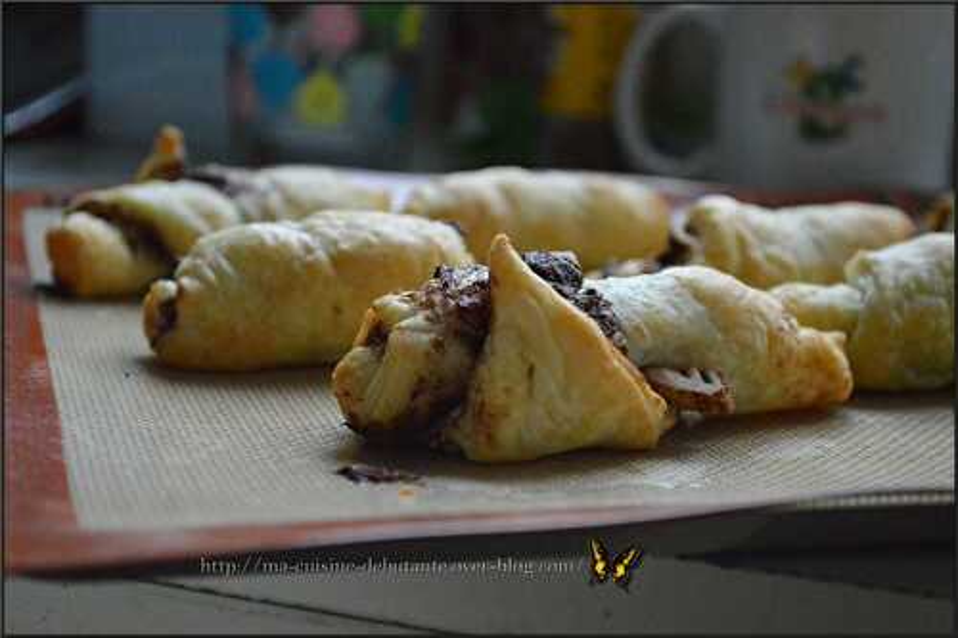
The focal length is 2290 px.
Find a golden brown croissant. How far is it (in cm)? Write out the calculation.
Pixel: (571, 357)
Edge pixels: (334, 372), (840, 345)
Span in pixels = sqrt((840 - 334)^2 + (372 - 345)^2) = 507 px
Actual span ≈ 9.5 cm
Distance from the camera = focal length * actual span / span in pixels = 2290 * 9.5 / 507 = 42.9 cm
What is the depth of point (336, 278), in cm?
49.4
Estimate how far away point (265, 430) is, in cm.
44.7
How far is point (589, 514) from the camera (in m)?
0.39
